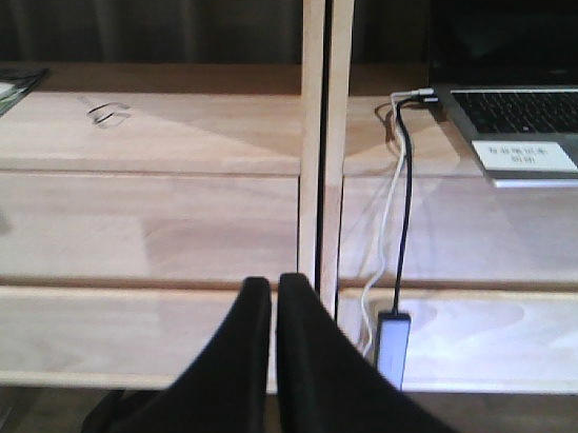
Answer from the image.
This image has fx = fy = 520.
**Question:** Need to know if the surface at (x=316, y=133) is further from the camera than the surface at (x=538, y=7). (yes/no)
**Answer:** no

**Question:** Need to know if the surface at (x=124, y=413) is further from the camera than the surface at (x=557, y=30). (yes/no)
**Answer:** yes

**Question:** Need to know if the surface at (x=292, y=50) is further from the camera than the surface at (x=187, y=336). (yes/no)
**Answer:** yes

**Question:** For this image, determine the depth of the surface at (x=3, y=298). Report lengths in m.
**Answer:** I'd say 0.616 m.

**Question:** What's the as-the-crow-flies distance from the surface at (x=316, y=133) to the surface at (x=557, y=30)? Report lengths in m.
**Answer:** It comes to 0.358 m.

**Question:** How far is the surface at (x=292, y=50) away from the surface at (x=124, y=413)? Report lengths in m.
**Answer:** 0.652 m or so.

